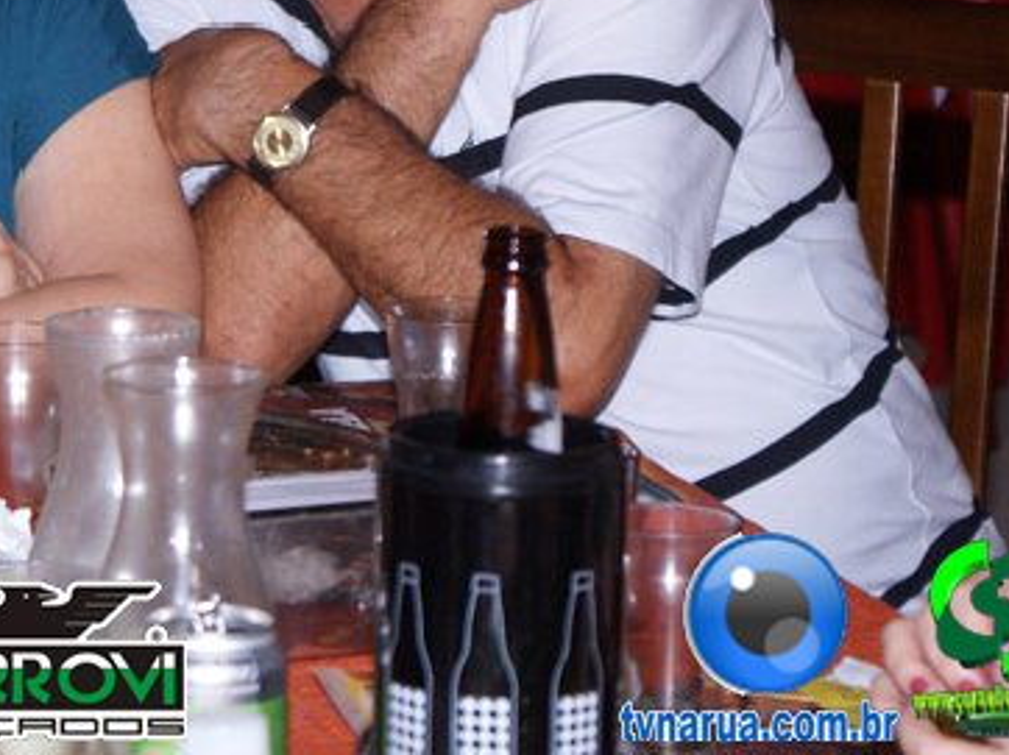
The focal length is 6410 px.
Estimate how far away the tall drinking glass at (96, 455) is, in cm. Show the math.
Edge pixels: (113, 307), (95, 576)
Physical size ≈ 14.1 cm
Apparent size = √((113 − 95)² + (576 − 307)²) = 270 px
Depth = focal length × physical size / apparent size = 6410 × 14.1 / 270 = 334.7 cm
